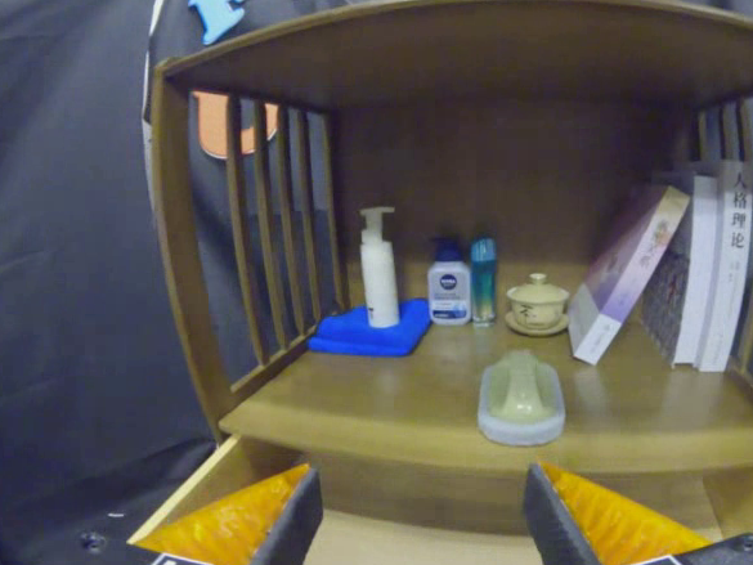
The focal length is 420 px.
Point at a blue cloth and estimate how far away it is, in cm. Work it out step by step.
Pixel: (348, 337)
Edge pixels: (308, 342), (431, 323)
Apparent size = sqrt((431 - 308)^2 + (342 - 323)^2) = 124 px
Actual size ≈ 16.6 cm
Distance = focal length * actual size / apparent size = 420 * 16.6 / 124 = 56.2 cm
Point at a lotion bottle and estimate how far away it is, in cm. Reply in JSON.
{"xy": [377, 250], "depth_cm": 53.9}
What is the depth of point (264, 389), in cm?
41.8
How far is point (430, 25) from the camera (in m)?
0.235
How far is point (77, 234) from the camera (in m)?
0.744
